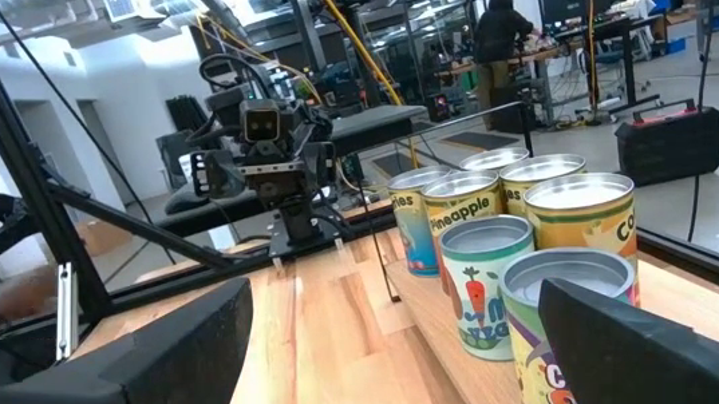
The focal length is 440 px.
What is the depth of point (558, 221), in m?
0.276
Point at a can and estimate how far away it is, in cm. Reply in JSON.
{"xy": [482, 244], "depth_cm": 30.6}
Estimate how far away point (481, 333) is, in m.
0.301
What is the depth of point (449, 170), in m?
0.428
